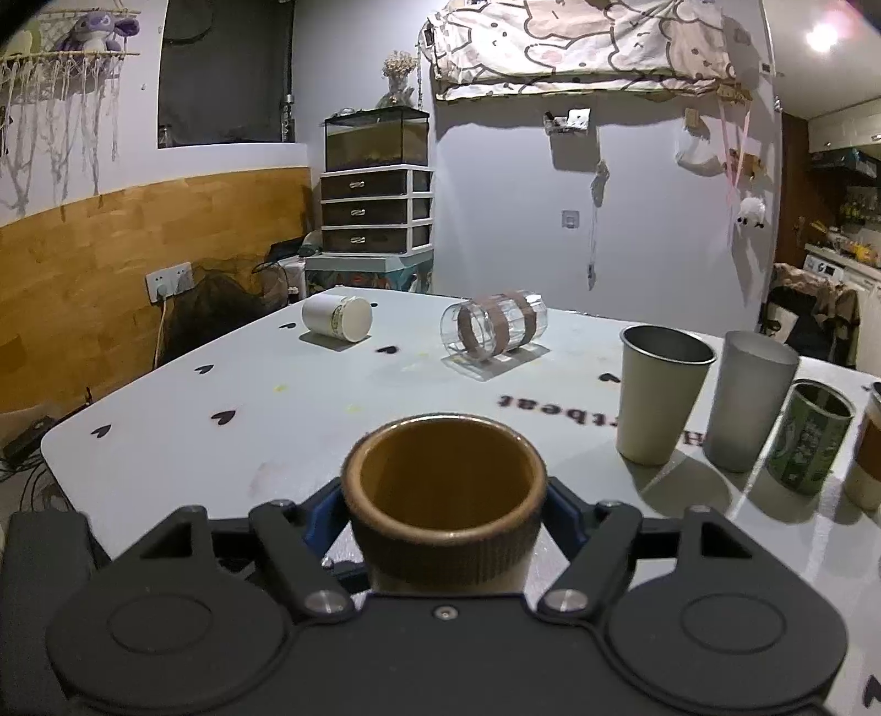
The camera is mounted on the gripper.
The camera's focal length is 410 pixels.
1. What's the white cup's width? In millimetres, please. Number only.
62
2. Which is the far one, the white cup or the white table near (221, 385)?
white cup
